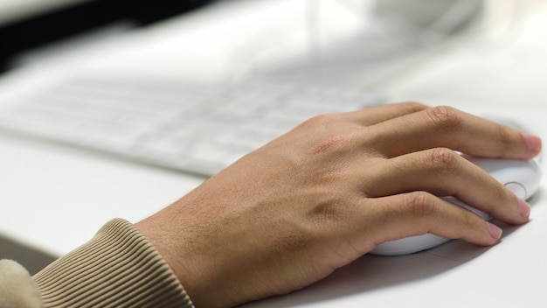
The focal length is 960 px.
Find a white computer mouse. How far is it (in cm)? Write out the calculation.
Pixel: (500, 171)
Endpoints: (374, 254), (536, 163)
Apparent size = sqrt((536 - 374)^2 + (254 - 163)^2) = 186 px
Real size ≈ 8.8 cm
Depth = focal length * real size / apparent size = 960 * 8.8 / 186 = 45.4 cm
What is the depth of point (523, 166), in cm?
46.1
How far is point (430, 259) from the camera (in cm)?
43.2
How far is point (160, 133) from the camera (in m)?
0.60
